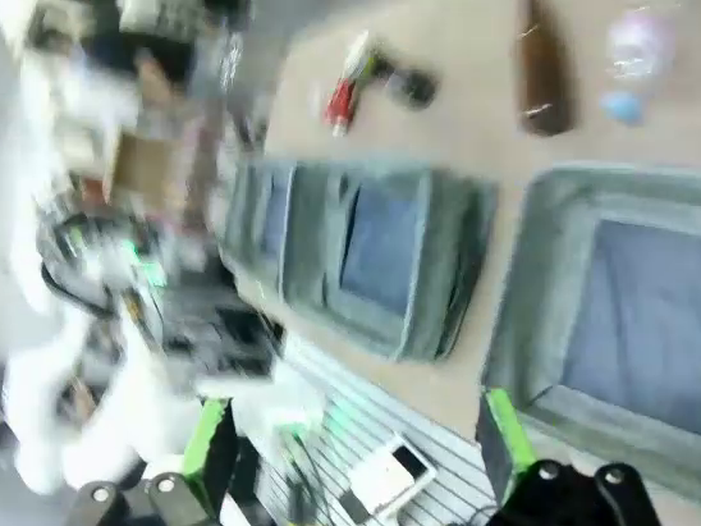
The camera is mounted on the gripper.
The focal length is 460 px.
[request] How much depth separates point 347,433 from point 109,59? Use a full sentence.
[reply] Point 109,59 sits deeper in the scene than point 347,433, by 2932 millimeters.
[request] What's the z-distance of point 511,210 from the camera? Tell me briefly.
[reply] Looking through the camera, point 511,210 is about 486 millimeters away.
[request] Point 615,59 is how far from the camera? Tell me briefly.
[reply] The camera is separated from point 615,59 by 389 millimeters.
[request] Distance of point 291,137 from the lens? Use a full sentence.
[reply] As far as I can tell, point 291,137 is 953 millimeters from the camera.
[request] i need the depth for point 220,49
Tell me briefly.
[reply] In camera coordinates, point 220,49 has a depth of 4138 millimeters.
